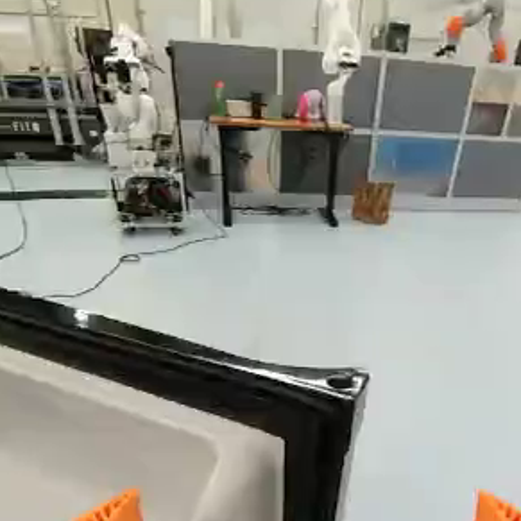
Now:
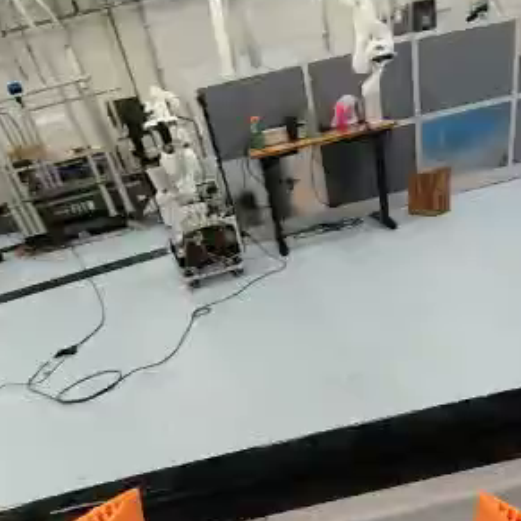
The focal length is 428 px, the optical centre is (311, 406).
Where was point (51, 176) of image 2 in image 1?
out of view
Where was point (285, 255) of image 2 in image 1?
[228, 226]
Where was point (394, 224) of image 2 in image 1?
[336, 223]
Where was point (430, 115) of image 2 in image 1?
[386, 132]
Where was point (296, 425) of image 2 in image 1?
hidden
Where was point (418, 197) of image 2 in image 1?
[361, 204]
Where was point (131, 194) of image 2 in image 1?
[83, 127]
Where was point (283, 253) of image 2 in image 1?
[226, 223]
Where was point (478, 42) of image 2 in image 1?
[440, 77]
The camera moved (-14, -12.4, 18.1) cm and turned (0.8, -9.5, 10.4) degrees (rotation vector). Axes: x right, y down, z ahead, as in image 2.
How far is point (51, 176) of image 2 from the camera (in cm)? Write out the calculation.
In image 1: out of view, so can't triangulate
Depth by eye ≈ 562.4 cm
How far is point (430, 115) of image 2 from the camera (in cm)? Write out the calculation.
In image 1: (386, 132)
Lens distortion: small
With the camera's turn undone = (386, 132) rotated by (-0.8, 9.5, -10.4) degrees = (408, 116)
Parallax in x = 408 − 430 = -22 px
Pixels from centre = 408 − 311 = 97 px
Depth = (focal length × move right − pixels from centre × move ahead) ÷ parallax = (428 × (-14) − 97 × 18.1) ÷ (-22) = (-5992 − 1755.7) ÷ (-22) = -7747.7 ÷ (-22) = 352.2 cm
